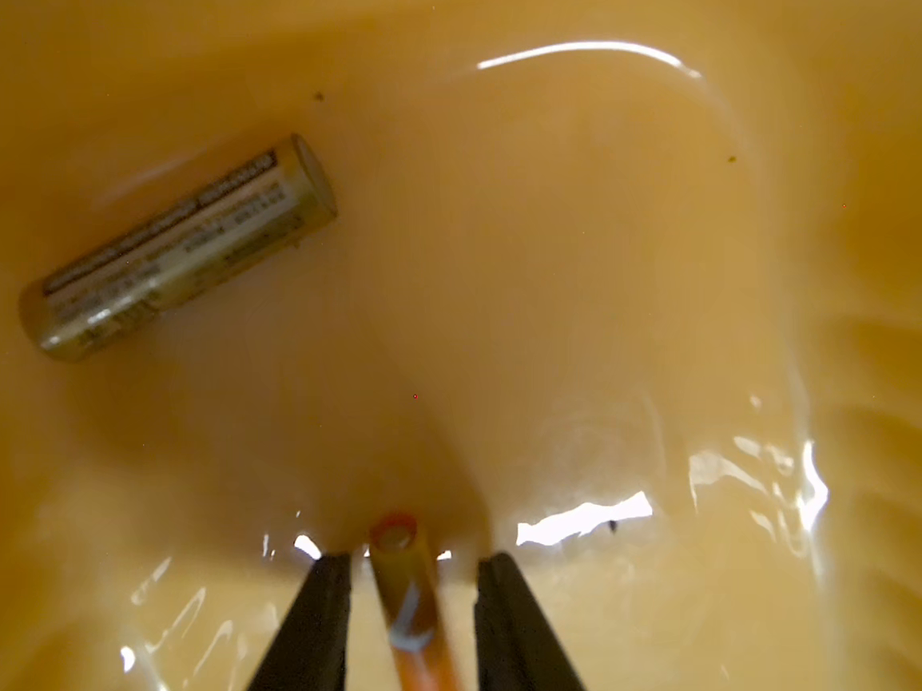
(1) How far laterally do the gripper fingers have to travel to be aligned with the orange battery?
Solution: Around 3 mm left.
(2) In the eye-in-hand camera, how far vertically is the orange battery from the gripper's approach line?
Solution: Estimate: 6 mm up.
